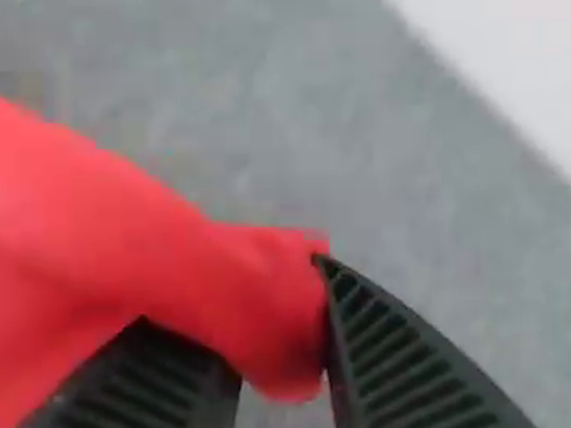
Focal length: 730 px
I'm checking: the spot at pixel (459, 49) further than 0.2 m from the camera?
yes
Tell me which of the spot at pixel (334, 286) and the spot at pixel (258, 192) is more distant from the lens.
the spot at pixel (258, 192)
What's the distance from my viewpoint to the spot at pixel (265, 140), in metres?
0.341 m
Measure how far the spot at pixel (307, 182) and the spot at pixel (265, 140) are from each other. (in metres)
0.029 m
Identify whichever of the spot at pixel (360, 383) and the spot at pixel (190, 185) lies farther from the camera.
the spot at pixel (190, 185)
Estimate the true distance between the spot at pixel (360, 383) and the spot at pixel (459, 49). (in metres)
0.362 m
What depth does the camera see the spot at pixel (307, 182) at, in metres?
0.348 m
